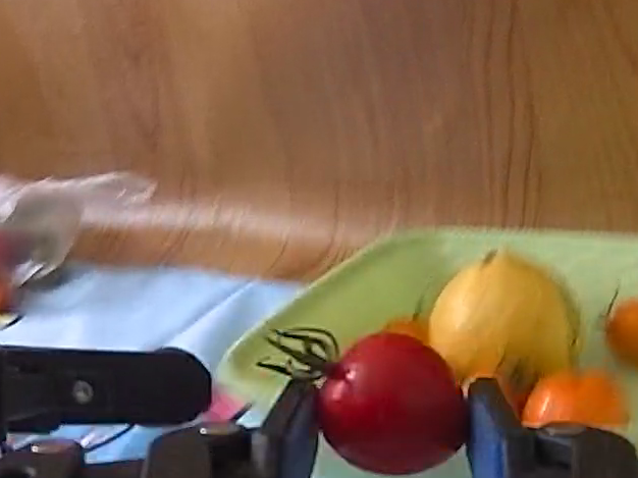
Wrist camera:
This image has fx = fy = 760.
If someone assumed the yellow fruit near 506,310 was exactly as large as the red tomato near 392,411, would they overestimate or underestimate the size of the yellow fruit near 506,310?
underestimate
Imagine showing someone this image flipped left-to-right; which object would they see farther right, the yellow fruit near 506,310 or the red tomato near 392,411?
the red tomato
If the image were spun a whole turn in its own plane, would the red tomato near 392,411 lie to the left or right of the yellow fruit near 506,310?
left
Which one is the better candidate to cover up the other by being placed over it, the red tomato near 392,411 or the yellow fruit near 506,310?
the yellow fruit
